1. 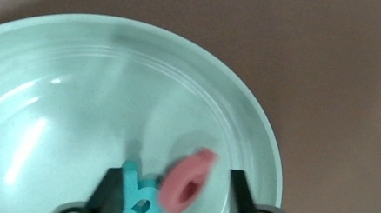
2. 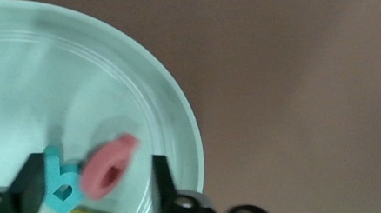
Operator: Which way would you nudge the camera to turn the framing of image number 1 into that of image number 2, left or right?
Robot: Right.
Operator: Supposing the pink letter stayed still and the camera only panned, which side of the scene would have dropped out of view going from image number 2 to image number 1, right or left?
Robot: Right.
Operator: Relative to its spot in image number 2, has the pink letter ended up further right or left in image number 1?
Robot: Right.
